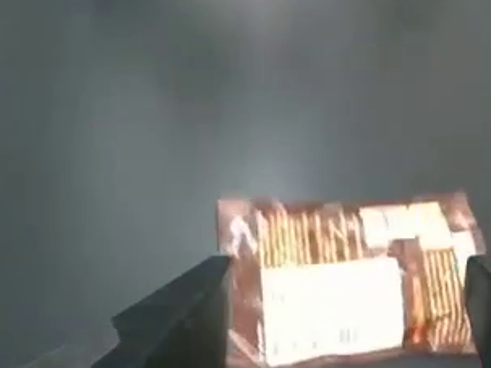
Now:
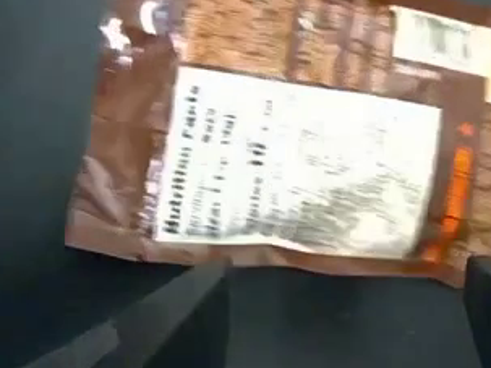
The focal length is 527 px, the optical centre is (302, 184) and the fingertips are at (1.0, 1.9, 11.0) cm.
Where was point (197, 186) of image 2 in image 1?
[283, 332]
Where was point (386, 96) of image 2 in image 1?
[366, 259]
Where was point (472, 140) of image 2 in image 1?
[419, 270]
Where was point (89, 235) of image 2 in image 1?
out of view
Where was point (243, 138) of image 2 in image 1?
[299, 300]
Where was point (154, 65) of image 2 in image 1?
[249, 274]
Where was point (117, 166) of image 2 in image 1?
[244, 331]
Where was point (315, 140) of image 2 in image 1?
[335, 291]
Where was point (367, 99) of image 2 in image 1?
[355, 263]
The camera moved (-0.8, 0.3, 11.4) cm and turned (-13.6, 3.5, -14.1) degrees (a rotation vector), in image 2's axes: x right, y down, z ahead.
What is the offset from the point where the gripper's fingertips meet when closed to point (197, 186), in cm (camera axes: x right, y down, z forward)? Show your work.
Match in image 1: (283, 332)
Lens distortion: small, but the shift is too small to rely on once the turn is undone
Depth ≈ 11.7 cm
Right of the camera = (x - centre x) * depth / focal length = (197 - 302) * 11.7 / 527 = -2.3 cm
Down from the camera = (y - centre y) * depth / focal length = (186 - 184) * 11.7 / 527 = 0.0 cm
From the fingertips = (right, down, depth) - fingertips = (-2.3, 0.0, 11.7) - (1.0, 1.9, 11.0) = (-3.3, -1.9, 0.7) cm
If I closed now, would that point be between the fingertips? maybe
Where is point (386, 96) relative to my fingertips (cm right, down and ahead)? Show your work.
Match in image 1: (366, 259)
Lens distortion: small
With the camera's turn undone = (366, 259) rotated by (13.6, -3.5, 14.1) degrees = (329, 144)
Shift in x = 329 - 386 = -57 px
Pixels from centre = 329 - 302 = 27 px
Depth = (focal length * move right - pixels from centre * move ahead) / shift = (527 * (-0.8) - 27 * 11.4) / (-57) = (-421.6 - 307.8) / (-57) = -729.4 / (-57) = 12.8 cm
Right of the camera = (x - centre x) * depth / focal length = (386 - 302) * 12.8 / 527 = 2.0 cm
Down from the camera = (y - centre y) * depth / focal length = (96 - 184) * 12.8 / 527 = -2.1 cm
From the fingertips = (right, down, depth) - fingertips = (2.0, -2.1, 12.8) - (1.0, 1.9, 11.0) = (1.0, -4.0, 1.8) cm
If I closed now, would that point be between the fingertips? no
